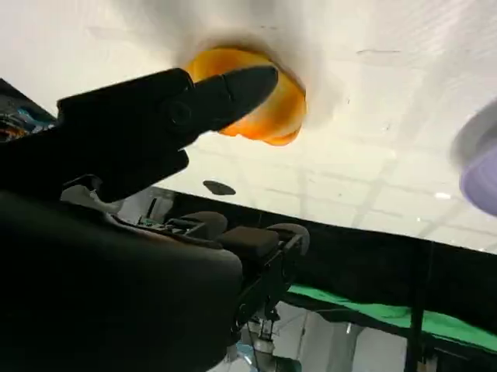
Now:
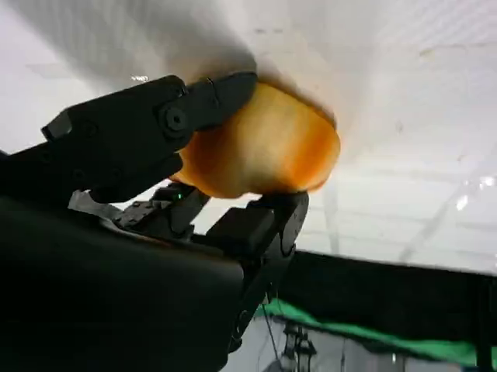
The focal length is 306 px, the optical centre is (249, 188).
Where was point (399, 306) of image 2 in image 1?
[354, 273]
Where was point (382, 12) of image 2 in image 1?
[334, 23]
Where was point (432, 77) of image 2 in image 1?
[366, 68]
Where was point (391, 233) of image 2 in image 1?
[346, 194]
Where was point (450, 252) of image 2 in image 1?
[391, 215]
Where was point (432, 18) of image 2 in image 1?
[362, 31]
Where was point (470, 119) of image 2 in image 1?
[390, 99]
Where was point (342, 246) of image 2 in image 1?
[309, 209]
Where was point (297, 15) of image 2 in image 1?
[284, 18]
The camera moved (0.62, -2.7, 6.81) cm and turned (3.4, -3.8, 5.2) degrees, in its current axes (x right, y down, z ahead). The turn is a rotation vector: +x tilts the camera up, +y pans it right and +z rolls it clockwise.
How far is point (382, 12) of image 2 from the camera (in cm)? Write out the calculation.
Same point in image 1: (334, 23)
Lens distortion: small
Without the rotation = (334, 23) rotated by (-3.4, 3.8, -5.2) degrees = (339, 35)
Shift in x = 339 - 382 = -43 px
Pixels from centre = 339 - 249 = 90 px
Depth = (focal length × move right - pixels from centre × move ahead) / shift = (306 × 0.62 - 90 × 6.81) / (-43) = (189.72 - 612.9) / (-43) = -423.18 / (-43) = 9.8 cm
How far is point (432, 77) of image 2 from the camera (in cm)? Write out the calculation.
Same point in image 1: (366, 68)
Lens distortion: small
Without the rotation = (366, 68) rotated by (-3.4, 3.8, -5.2) degrees = (376, 75)
Shift in x = 376 - 432 = -56 px
Pixels from centre = 376 - 249 = 127 px
Depth = (focal length × move right - pixels from centre × move ahead) / shift = (306 × 0.62 - 127 × 6.81) / (-56) = (189.72 - 864.87) / (-56) = -675.15 / (-56) = 12.1 cm
